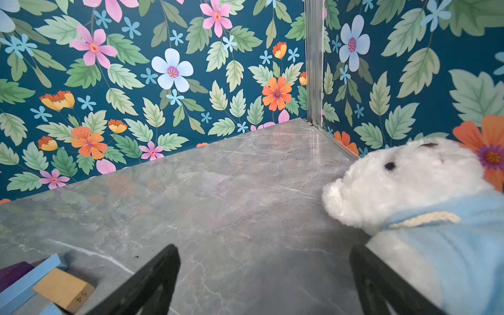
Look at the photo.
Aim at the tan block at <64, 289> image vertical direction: down
